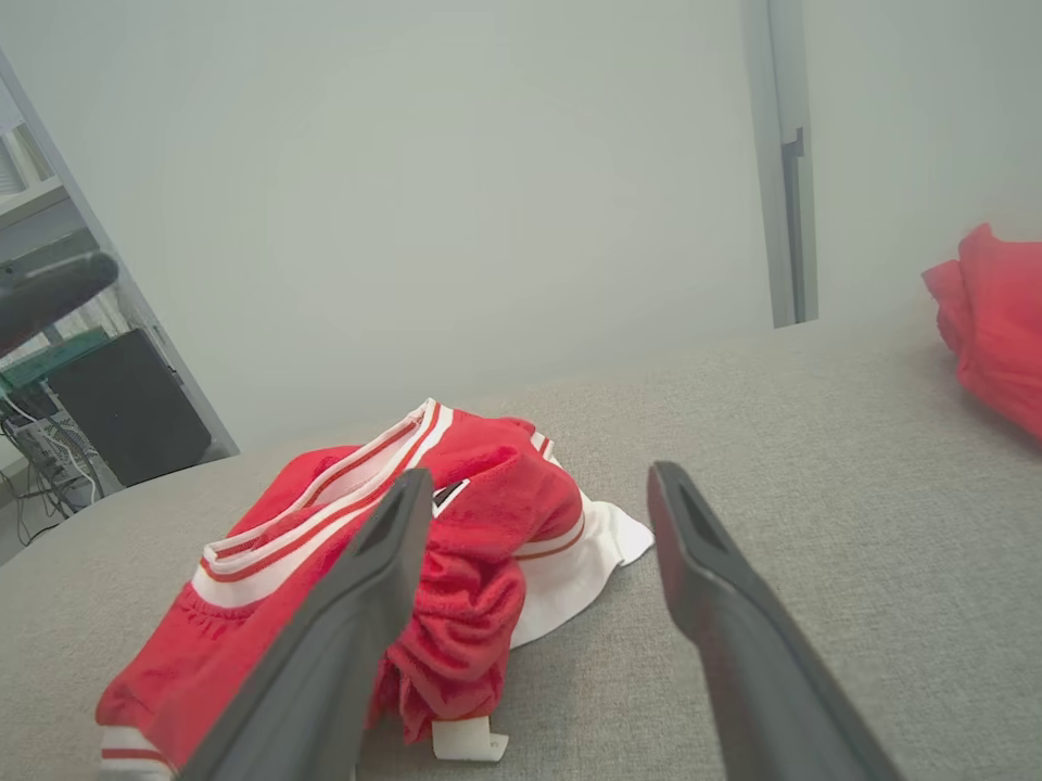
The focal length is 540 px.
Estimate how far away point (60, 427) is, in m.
1.288
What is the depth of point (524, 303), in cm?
79.1
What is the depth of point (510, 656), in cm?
24.3
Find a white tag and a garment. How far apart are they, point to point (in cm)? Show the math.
White tag: at (464, 741), depth ≈ 20.8 cm
Garment: at (550, 562), depth ≈ 24.0 cm
Offset across the image ≈ 7.1 cm
Depth offset = 24.0 − 20.8 = 3.2 cm
Straight-line distance = √(offset across the image² + depth offset²) = √(7.1² + 3.2²) = 7.8 cm
